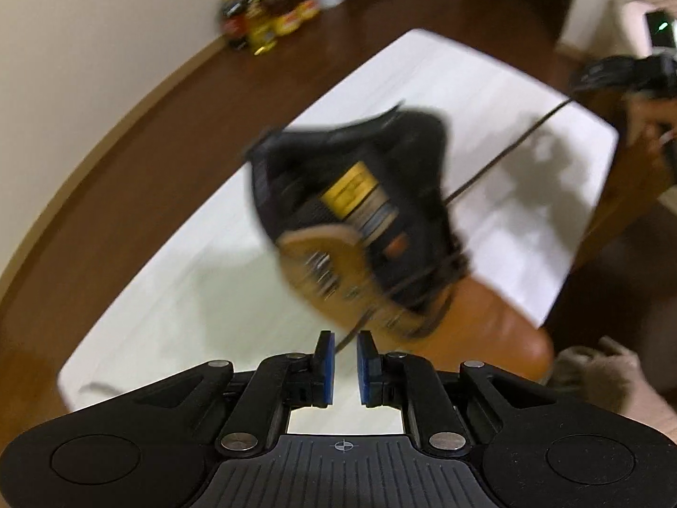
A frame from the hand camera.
true length of the yellow tag: 3.3cm
grip width for the yellow tag: 1.9cm
measured depth of the yellow tag: 20.8cm
